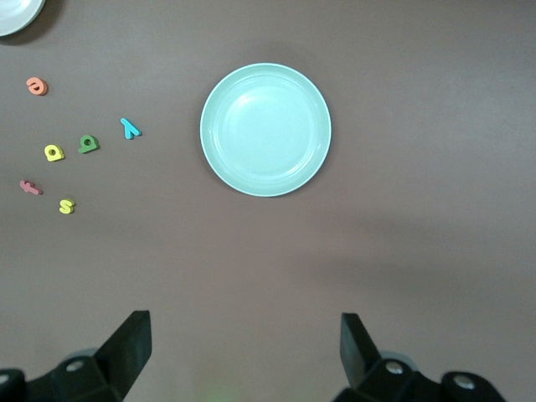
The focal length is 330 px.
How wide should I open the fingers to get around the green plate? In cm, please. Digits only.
19.9
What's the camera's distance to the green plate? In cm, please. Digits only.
50.9
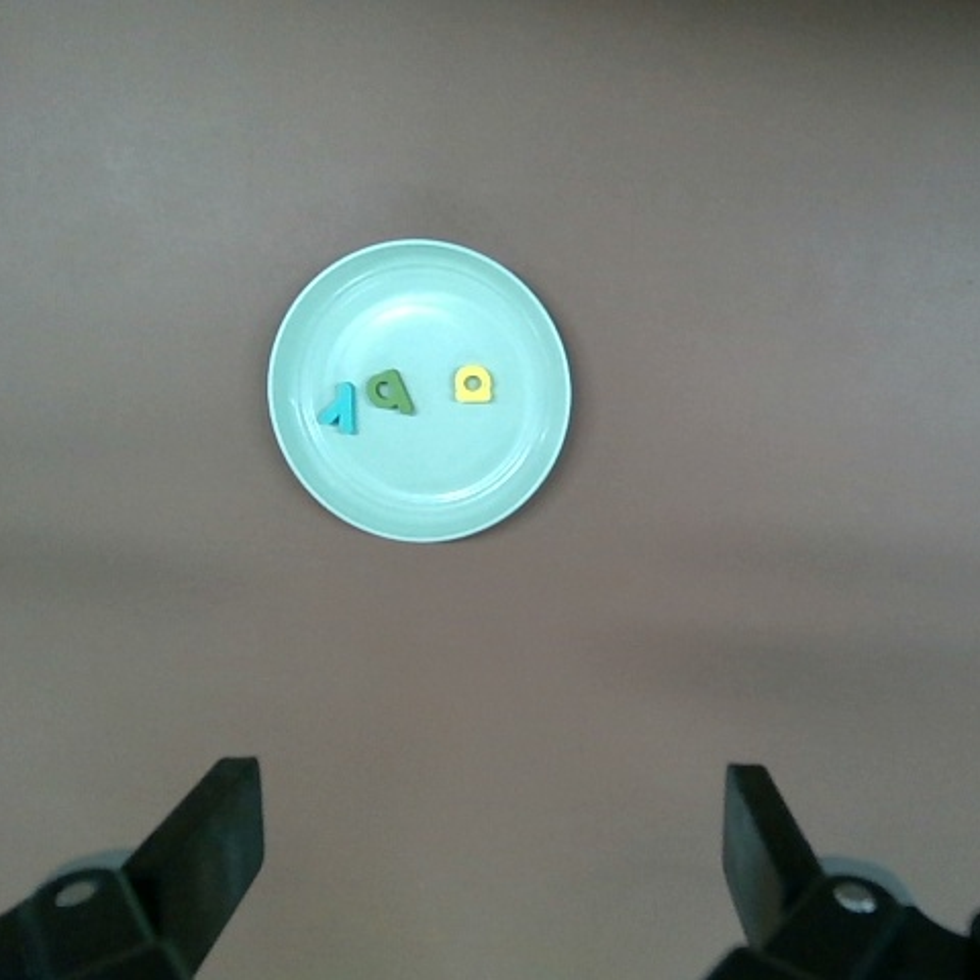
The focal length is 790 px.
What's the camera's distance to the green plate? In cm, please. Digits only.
54.9
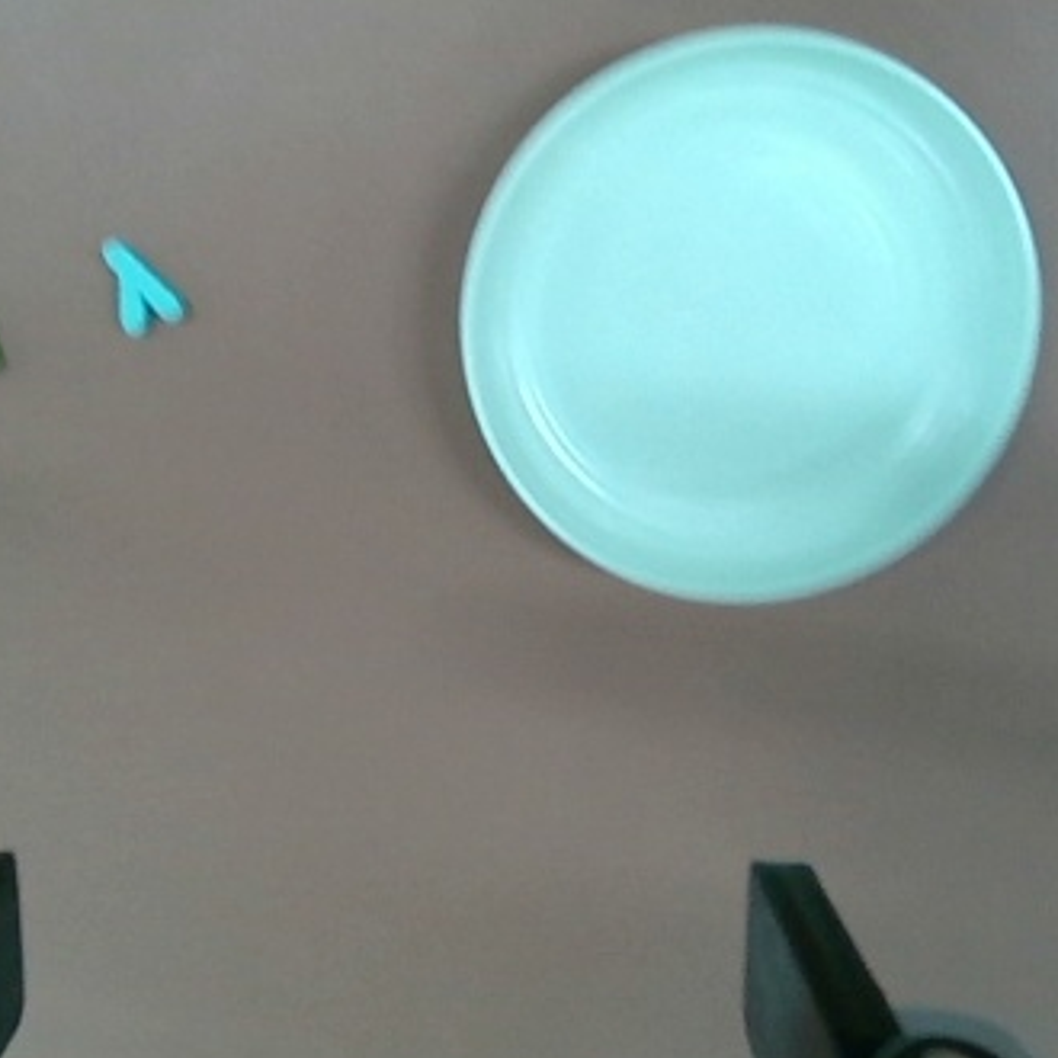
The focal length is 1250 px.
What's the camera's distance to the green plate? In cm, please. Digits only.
44.7
